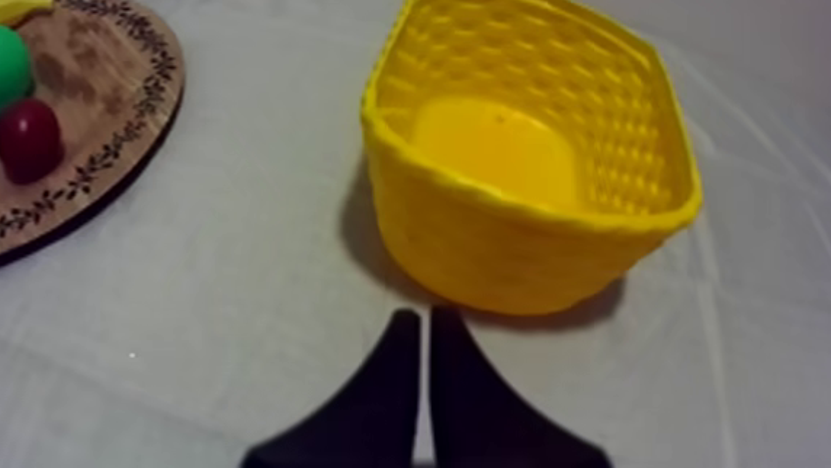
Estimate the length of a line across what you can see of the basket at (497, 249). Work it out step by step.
True size ≈ 16.2 cm
Edges: (367, 86), (680, 229)
Size in the image = sqrt((680 - 367)^2 + (229 - 86)^2) = 344 px
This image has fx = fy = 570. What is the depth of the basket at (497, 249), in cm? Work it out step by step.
Distance from the camera = focal length * true size / size in the image = 570 * 16.2 / 344 = 26.8 cm
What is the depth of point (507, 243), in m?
0.247
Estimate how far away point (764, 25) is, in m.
0.589
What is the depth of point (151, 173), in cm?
31.8
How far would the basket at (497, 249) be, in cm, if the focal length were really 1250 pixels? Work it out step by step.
Distance from the camera = focal length * true size / size in the image = 1250 * 16.2 / 344 = 58.9 cm
